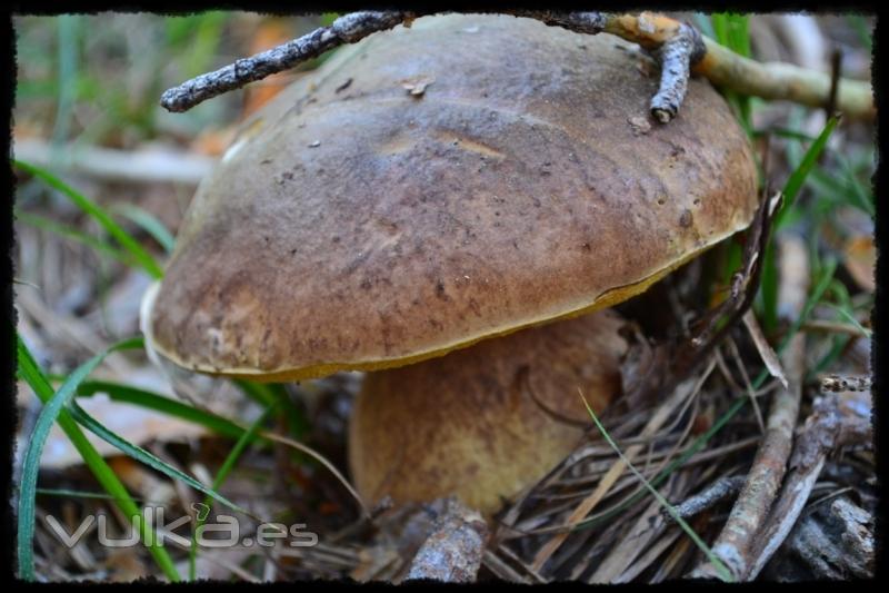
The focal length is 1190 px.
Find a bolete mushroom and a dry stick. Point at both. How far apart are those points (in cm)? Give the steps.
Bolete mushroom: at (443, 219), depth ≈ 20.9 cm
Dry stick: at (628, 27), depth ≈ 22.4 cm
Gap across the image ≈ 5.1 cm
Depth gap = 22.4 − 20.9 = 1.5 cm
Distance = √(gap across the image² + depth gap²) = √(5.1² + 1.5²) = 5.3 cm
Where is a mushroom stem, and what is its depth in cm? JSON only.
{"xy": [482, 415], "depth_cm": 24.9}
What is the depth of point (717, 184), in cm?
21.6
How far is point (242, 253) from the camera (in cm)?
22.5
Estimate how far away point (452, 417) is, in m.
0.251
